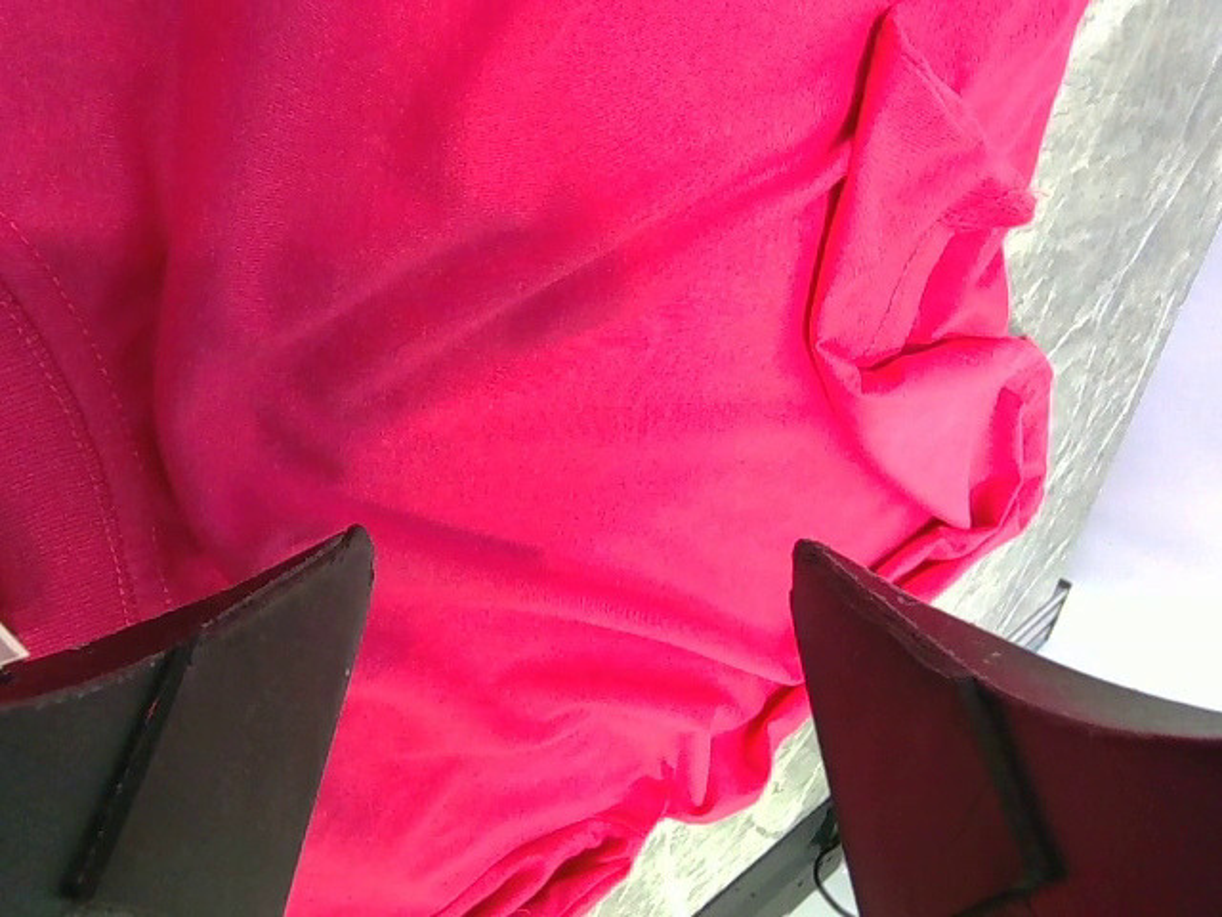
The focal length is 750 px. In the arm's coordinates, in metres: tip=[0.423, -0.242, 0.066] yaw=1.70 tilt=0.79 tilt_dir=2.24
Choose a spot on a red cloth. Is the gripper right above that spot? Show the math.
Red cloth: at (447, 276)
Where the gripper would land: (456, 461)
Offset right in the image ≈ 0.001 m
Offset up in the image ≈ 0.046 m
Image right, in the arm's axes = (cos(yaw), sin(yaw)) = (cos(1.70), sin(1.70)) = (-0.129, 0.992)
Image up, in the arm's axes = (-sin(yaw), cos(yaw)) = (-0.992, -0.129)
Move = offset right · image right + offset up · image up = 0.001 · (-0.129, 0.992) + 0.046 · (-0.992, -0.129) = (-0.046, -0.005) m
Target = tip + move = (0.423, -0.242) + (-0.046, -0.005) = (0.377, -0.247) m
Distance to move = √((-0.046)² + (-0.005)²) = 0.046 m
Lined up (within 0.02 m)? 0.046 ≥ 0.02, so no
